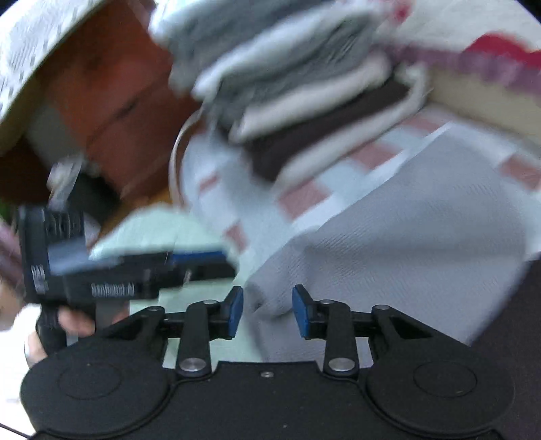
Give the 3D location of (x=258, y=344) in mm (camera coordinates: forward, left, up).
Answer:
(223, 7, -105)

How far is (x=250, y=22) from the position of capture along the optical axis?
0.232m

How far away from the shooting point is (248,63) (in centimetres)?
25.6

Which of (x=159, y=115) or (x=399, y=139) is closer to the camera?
(x=399, y=139)

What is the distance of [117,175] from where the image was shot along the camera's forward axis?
635 mm

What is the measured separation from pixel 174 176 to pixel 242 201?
25.8cm

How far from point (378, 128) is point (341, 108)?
0.258 ft

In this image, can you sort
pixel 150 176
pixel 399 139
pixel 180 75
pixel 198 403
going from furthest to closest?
pixel 150 176 → pixel 399 139 → pixel 180 75 → pixel 198 403

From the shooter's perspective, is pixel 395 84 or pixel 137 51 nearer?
pixel 395 84

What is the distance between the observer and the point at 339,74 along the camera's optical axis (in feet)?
0.978

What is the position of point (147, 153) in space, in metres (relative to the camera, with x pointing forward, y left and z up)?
(0.628, 0.333, 0.225)

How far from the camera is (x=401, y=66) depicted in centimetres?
35.0

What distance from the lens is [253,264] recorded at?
0.316 metres

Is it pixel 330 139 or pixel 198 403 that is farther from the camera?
pixel 330 139

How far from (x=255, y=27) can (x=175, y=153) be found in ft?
1.362

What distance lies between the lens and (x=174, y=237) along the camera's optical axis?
402mm

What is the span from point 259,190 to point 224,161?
216 mm

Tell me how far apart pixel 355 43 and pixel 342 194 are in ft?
0.750

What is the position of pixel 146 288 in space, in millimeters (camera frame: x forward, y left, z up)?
(146, 77, -35)

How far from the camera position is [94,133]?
54.1 cm

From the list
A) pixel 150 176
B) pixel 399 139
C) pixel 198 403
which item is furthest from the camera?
pixel 150 176

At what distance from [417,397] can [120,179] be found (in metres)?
0.787

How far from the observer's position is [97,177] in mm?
788
